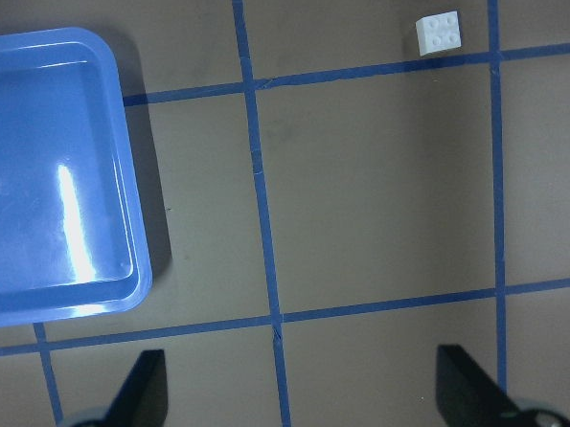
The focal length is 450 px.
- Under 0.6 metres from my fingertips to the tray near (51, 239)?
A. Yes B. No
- A
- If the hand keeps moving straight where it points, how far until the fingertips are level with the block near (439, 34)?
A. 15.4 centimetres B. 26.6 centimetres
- B
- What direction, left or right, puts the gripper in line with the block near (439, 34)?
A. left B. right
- B
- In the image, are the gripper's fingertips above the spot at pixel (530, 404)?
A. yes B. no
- A
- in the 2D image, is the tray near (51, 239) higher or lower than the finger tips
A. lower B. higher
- B
